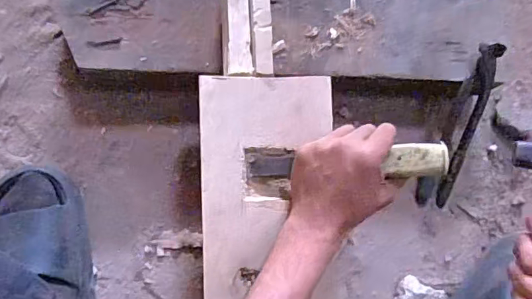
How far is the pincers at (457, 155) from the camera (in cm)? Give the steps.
Endpoints: (498, 42), (424, 205)
Actual size: about 22.8 cm
Size in the image = sqrt((498 - 424)^2 + (205 - 42)^2) = 179 px
Focal length: about 470 px
Depth = focal length * actual size / size in the image = 470 * 22.8 / 179 = 59.9 cm
